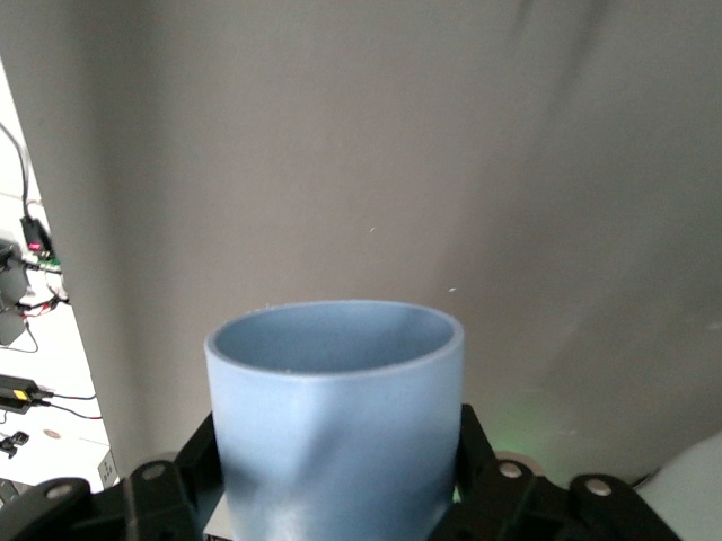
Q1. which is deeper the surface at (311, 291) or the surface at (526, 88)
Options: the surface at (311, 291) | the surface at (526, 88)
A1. the surface at (311, 291)

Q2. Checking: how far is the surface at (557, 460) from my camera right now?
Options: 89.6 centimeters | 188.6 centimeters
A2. 89.6 centimeters

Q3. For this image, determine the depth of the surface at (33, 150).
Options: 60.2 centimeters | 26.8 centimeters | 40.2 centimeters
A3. 60.2 centimeters

